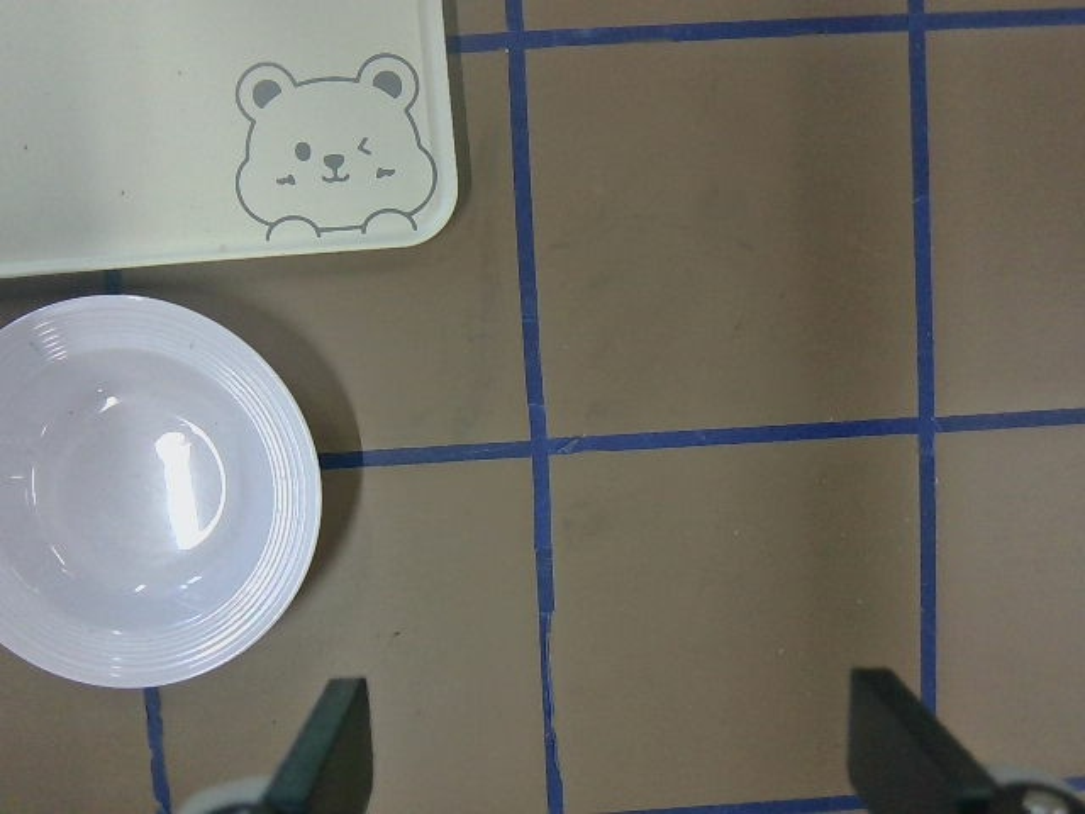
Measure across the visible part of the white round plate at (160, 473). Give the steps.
Real span ~ 22.2 cm
Edges: (160, 302), (160, 684)
Apparent span = 684 - 302 = 382 px
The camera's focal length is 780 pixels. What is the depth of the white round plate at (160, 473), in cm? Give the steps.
Distance = focal length * real span / apparent span = 780 * 22.2 / 382 = 45.3 cm
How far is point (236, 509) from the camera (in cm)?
46.8
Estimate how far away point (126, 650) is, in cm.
45.8
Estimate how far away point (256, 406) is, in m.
0.44
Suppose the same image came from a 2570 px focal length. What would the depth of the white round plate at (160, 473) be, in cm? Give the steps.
Distance = focal length * real span / apparent span = 2570 * 22.2 / 382 = 149.4 cm
